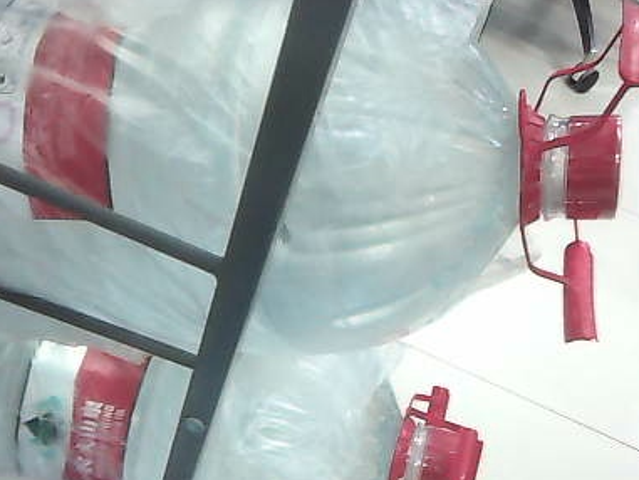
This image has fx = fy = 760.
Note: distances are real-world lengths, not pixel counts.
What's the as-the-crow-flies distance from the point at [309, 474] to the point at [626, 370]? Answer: About 76.9 centimetres.
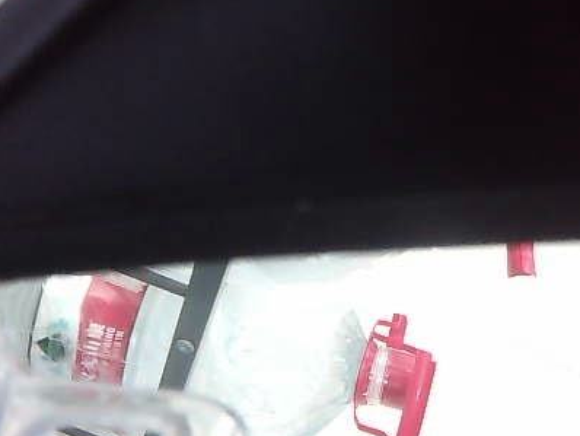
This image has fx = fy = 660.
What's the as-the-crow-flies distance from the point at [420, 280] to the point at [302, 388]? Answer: About 55.9 centimetres.
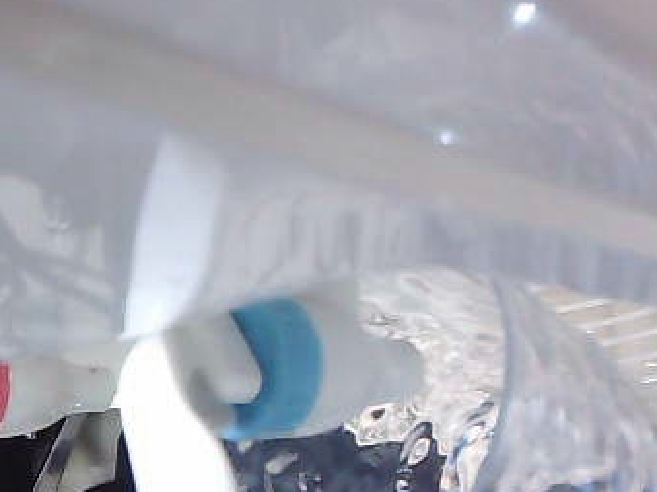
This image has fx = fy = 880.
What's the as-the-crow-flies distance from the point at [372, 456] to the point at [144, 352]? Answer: About 9.9 centimetres.
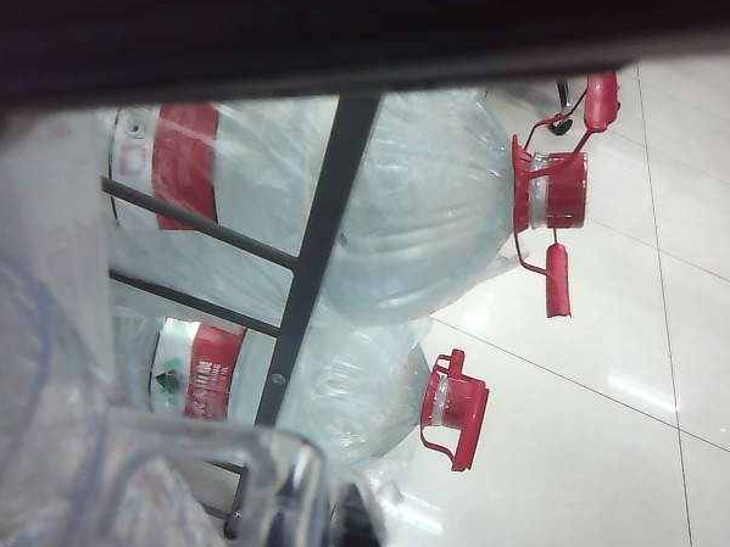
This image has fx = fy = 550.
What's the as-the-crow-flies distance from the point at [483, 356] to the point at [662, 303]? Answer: About 56.3 centimetres.
